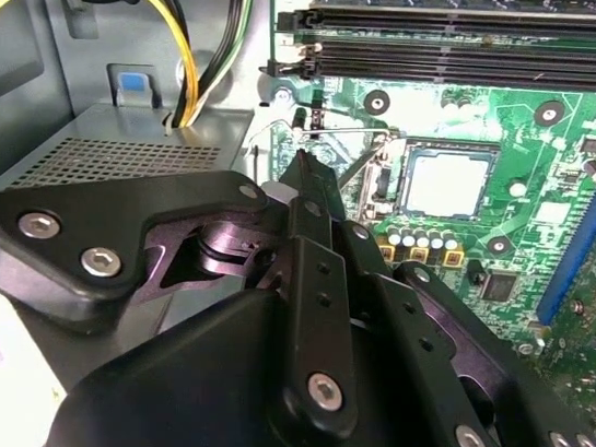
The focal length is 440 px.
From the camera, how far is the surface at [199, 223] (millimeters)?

Close to 99 mm.

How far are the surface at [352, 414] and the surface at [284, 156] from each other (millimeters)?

Roughly 167 mm.

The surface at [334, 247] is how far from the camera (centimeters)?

That's 12.8 cm.

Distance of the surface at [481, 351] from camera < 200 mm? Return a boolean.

True

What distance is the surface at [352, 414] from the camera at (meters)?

Estimated at 0.065 m.

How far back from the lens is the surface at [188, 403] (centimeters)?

Approximately 6.0 cm.

